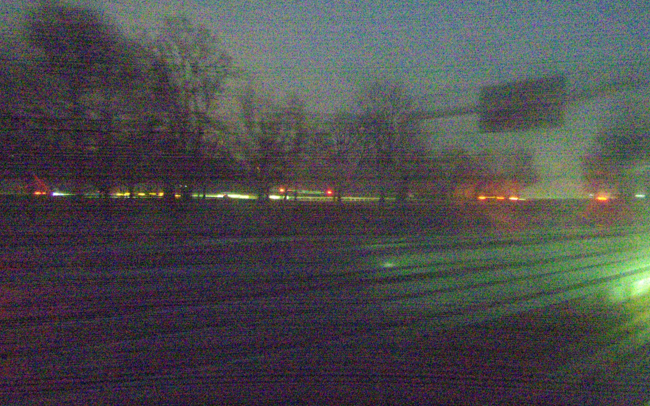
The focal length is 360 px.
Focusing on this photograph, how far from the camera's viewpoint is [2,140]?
1347 cm

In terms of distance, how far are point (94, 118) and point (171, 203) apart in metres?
30.3

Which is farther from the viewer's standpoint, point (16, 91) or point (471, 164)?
point (471, 164)

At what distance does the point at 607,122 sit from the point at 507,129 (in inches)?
1963

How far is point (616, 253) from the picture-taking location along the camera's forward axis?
4.66 meters

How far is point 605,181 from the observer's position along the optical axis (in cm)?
6426

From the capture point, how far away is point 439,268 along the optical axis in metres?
2.92

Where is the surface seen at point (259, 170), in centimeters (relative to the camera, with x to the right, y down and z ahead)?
(-492, -235, 2712)

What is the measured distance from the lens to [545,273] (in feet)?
12.2

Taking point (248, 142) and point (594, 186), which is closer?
point (248, 142)

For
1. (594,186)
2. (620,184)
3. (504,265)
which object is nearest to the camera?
(504,265)

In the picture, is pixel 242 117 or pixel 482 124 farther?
pixel 242 117

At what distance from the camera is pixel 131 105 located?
19.5m

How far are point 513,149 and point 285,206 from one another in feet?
132

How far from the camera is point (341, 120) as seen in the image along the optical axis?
2.22m

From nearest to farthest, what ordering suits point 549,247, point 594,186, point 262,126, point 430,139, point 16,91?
1. point 549,247
2. point 16,91
3. point 262,126
4. point 430,139
5. point 594,186

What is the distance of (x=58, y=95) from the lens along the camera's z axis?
15377mm

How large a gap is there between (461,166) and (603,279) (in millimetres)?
71118

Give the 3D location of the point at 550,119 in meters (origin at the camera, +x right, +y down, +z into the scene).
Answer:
(11.12, -3.94, 18.06)

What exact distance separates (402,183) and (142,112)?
51.0 feet

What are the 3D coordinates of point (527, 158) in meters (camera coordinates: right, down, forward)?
(33.42, -7.08, 60.50)

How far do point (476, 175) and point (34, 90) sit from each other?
227 feet

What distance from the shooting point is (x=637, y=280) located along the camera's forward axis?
5615 millimetres
